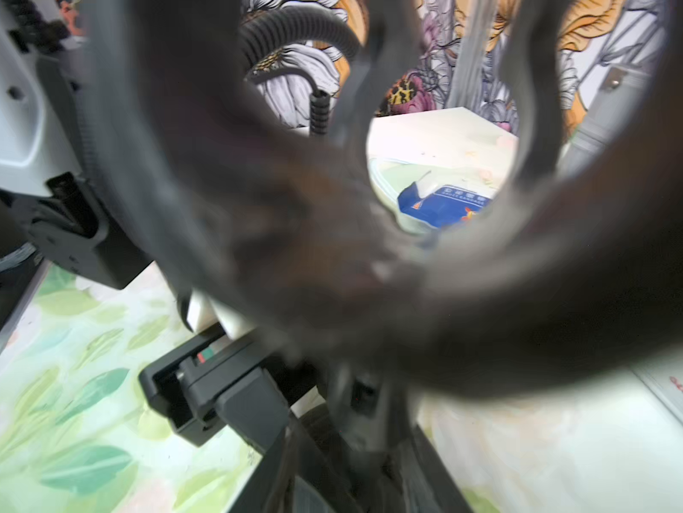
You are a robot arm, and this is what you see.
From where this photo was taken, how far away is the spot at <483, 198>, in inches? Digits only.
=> 12.6
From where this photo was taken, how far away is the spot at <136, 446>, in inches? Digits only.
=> 7.4
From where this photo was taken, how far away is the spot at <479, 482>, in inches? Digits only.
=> 6.6
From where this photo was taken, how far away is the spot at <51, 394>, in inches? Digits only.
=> 8.4
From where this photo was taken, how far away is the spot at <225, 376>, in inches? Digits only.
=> 4.3
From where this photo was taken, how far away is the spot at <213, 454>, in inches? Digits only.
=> 7.2
